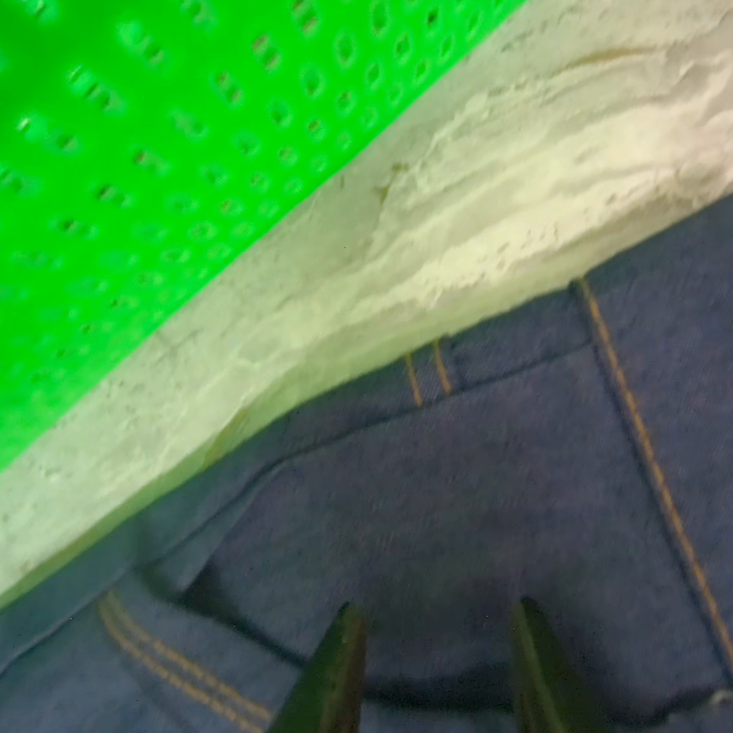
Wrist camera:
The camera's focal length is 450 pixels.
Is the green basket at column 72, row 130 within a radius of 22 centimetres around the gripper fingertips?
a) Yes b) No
a
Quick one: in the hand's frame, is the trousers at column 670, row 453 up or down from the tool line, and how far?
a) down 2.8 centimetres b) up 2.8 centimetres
b
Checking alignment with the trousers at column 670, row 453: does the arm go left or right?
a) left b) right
b
